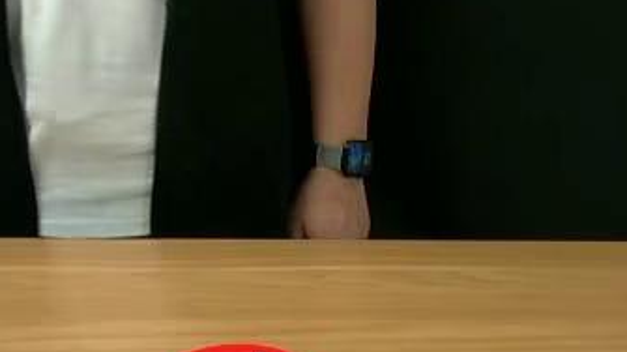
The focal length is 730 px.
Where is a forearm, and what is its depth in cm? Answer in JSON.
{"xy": [337, 2], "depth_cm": 66.2}
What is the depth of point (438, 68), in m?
0.756
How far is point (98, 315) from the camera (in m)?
0.517
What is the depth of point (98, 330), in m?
0.498
